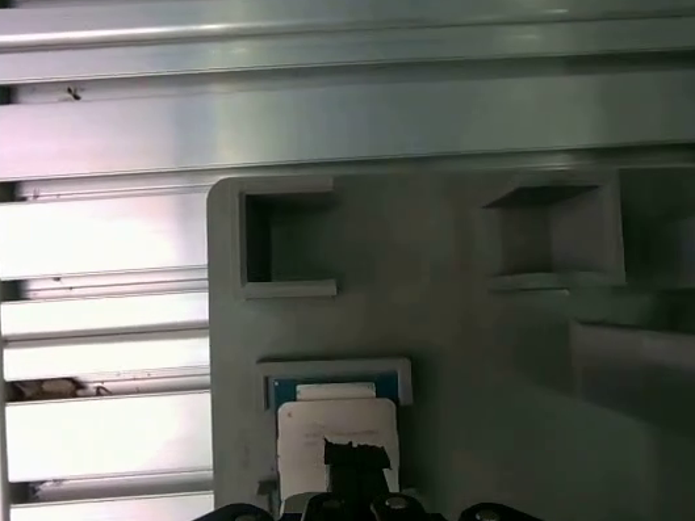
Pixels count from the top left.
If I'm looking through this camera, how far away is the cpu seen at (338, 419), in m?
Roughly 0.186 m
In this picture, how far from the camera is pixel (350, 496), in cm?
Roughly 11.8 cm
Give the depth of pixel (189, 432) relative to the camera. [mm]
Roughly 201 mm
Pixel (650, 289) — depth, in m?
Roughly 0.212 m
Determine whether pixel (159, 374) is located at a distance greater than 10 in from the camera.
No
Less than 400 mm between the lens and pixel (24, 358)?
Yes
